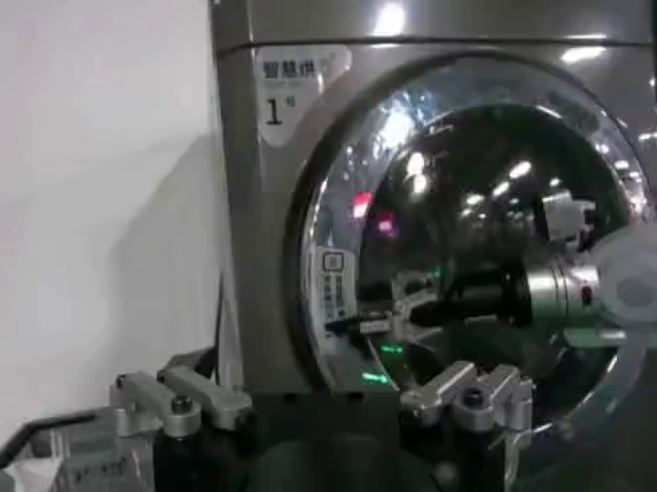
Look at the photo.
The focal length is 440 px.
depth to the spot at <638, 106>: 0.710 m
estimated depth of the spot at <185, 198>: 1.279 m
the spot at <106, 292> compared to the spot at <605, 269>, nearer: the spot at <605, 269>
